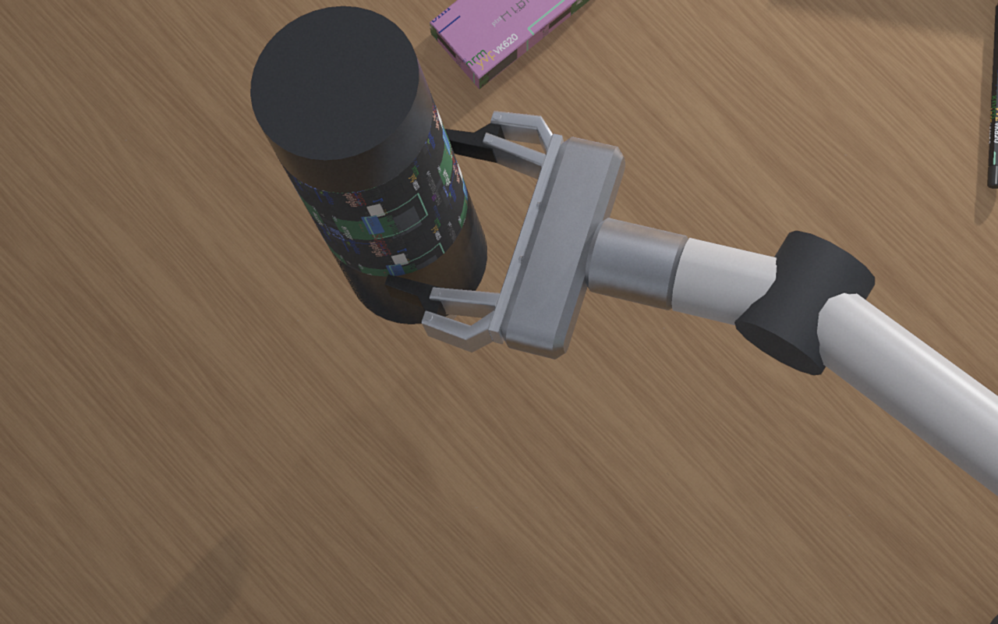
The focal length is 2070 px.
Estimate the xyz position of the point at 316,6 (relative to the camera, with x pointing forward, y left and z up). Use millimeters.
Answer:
(1438, 127, 212)

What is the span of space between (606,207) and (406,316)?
14.9cm

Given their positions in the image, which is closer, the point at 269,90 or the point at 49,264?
the point at 269,90

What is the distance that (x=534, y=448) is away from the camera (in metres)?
1.377

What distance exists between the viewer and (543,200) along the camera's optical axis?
1.176m

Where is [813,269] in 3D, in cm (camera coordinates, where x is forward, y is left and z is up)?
(111.6, -17.0, 2.3)

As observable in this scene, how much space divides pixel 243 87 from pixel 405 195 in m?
0.364

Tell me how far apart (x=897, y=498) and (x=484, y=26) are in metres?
0.421

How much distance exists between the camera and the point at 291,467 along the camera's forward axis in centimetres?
137.5

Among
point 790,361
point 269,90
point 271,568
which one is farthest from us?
point 271,568

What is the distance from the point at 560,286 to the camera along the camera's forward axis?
115.1 cm

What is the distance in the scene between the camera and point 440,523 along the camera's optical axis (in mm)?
1367

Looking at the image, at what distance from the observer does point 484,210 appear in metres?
1.409

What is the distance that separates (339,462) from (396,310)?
18.0 centimetres

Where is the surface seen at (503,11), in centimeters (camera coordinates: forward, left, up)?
(141.0, -0.3, 20.5)

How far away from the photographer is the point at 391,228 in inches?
44.19

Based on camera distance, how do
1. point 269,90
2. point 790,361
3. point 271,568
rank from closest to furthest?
point 269,90 < point 790,361 < point 271,568

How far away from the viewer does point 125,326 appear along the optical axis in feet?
4.573

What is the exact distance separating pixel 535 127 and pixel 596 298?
23.2 centimetres

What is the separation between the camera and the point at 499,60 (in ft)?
4.603

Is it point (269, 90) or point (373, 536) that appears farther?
point (373, 536)
